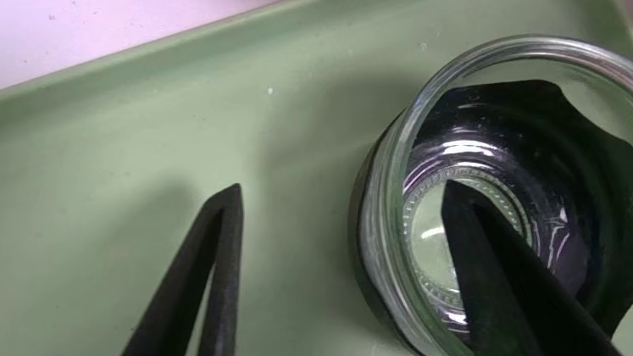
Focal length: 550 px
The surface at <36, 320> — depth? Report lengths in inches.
Estimated at 5.3 inches.
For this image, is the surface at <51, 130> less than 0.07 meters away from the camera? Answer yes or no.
No.
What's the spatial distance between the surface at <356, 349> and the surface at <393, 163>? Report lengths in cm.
6.0 centimeters
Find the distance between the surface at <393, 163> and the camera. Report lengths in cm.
The depth is 11.2 centimeters.
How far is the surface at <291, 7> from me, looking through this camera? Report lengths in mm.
160 millimeters.
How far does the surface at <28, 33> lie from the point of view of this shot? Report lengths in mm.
Roughly 150 millimeters.
